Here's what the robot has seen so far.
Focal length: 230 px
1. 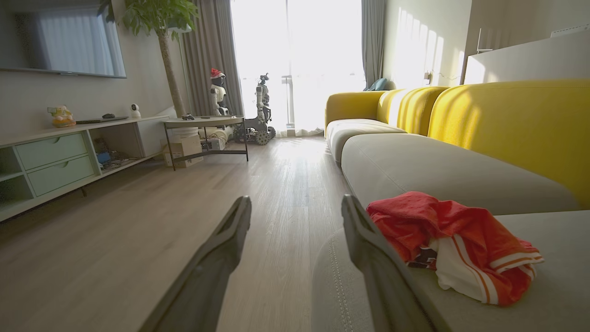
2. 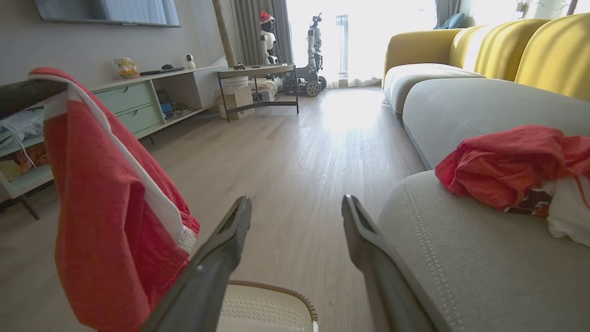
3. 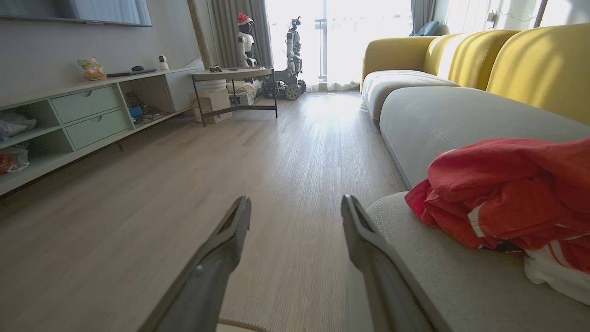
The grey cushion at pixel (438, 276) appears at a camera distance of 0.27 metres.
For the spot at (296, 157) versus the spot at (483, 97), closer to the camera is the spot at (483, 97).
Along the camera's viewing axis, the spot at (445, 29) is 2.59 metres out.
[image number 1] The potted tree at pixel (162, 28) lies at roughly 2.55 metres from the camera.
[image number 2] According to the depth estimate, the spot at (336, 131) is 1.82 metres from the camera.
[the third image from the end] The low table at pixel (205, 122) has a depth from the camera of 2.16 metres.
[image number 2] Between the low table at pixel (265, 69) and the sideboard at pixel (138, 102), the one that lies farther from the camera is the low table.
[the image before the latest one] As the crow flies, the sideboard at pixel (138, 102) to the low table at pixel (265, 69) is 1.02 metres.
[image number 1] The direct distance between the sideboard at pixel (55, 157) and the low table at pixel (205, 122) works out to 1.08 metres.
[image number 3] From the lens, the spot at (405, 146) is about 0.99 metres away.
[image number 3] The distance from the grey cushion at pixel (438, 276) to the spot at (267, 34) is 3.74 metres.
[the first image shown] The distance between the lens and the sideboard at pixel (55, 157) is 1.34 metres.
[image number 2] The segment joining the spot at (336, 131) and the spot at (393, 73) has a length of 0.92 metres.
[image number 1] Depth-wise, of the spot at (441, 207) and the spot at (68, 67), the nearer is the spot at (441, 207).
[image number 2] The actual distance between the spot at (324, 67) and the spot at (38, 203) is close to 3.60 metres.
